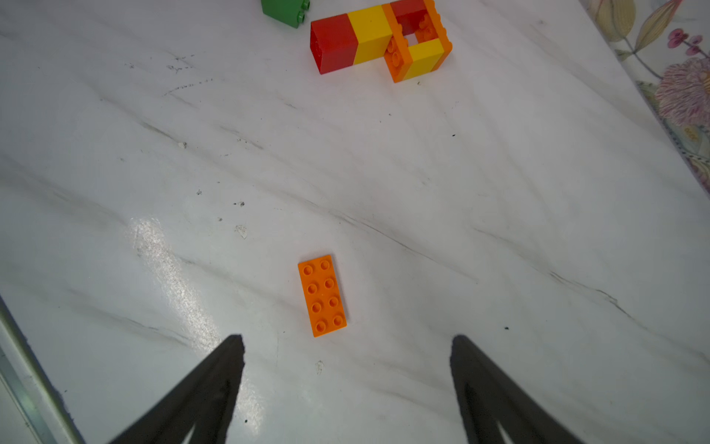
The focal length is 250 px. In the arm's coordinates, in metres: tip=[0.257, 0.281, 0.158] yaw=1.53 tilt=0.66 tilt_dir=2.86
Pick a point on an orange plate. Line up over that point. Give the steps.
Orange plate: pixel (321, 290)
Spot straight below the gripper: (321, 298)
Error right in the image ≈ 0.000 m
Error up in the image ≈ 0.006 m
Image right, in the arm's axes = (cos(yaw), sin(yaw)) = (cos(1.53), sin(1.53)) = (0.041, 0.999)
Image up, in the arm's axes = (-sin(yaw), cos(yaw)) = (-0.999, 0.041)
Move = error right × image right + error up × image up = 0.000 × (0.041, 0.999) + 0.006 × (-0.999, 0.041) = (-0.006, 0.000) m
Target = tip + move = (0.257, 0.281) + (-0.006, 0.000) = (0.251, 0.281) m
Length of the move = √((-0.006)² + 0.000²) = 0.006 m
Already lined up (within 0.02 m)? 0.006 < 0.02, so yes
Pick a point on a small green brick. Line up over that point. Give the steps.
Small green brick: pixel (284, 14)
Spot straight below the gripper: (321, 298)
Error right in the image ≈ -0.045 m
Error up in the image ≈ 0.264 m
Image right, in the arm's axes = (cos(yaw), sin(yaw)) = (cos(1.53), sin(1.53)) = (0.041, 0.999)
Image up, in the arm's axes = (-sin(yaw), cos(yaw)) = (-0.999, 0.041)
Move = error right × image right + error up × image up = -0.045 × (0.041, 0.999) + 0.264 × (-0.999, 0.041) = (-0.266, -0.034) m
Target = tip + move = (0.257, 0.281) + (-0.266, -0.034) = (-0.009, 0.247) m
Length of the move = √((-0.266)² + (-0.034)²) = 0.268 m
Already lined up (within 0.02 m)? 0.268 ≥ 0.02, so no
